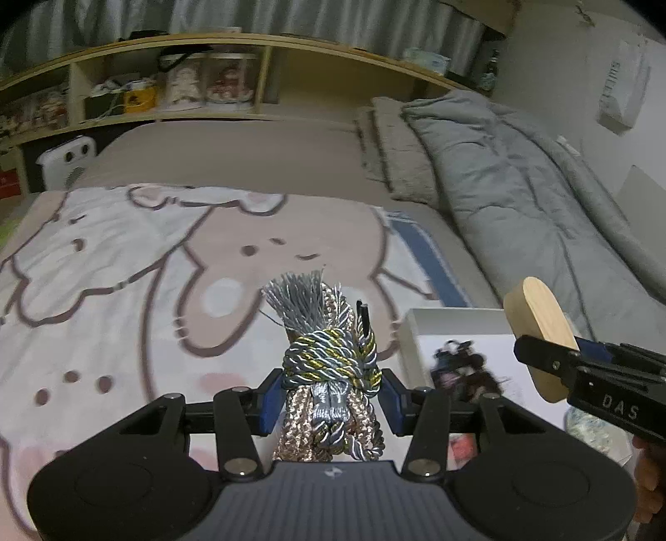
How far off is point (214, 371) from whoever took this picture?
A. 29.3 cm
B. 6.5 cm
C. 13.8 cm
A
Give the depth of point (415, 464) relative to the camera.
A. 3.0 cm
B. 6.2 cm
B
What depth does the camera see point (582, 235) at?
A. 48.1 cm
B. 27.8 cm
A
what depth is point (274, 201) at
A. 52.3 cm
B. 16.4 cm
C. 9.2 cm
D. 29.3 cm
A
Is point (560, 129) less than 33 cm away from where the picture was taken?
A. No
B. Yes
A
Estimate the camera's range to point (381, 149).
A. 76.0 cm
B. 40.4 cm
A
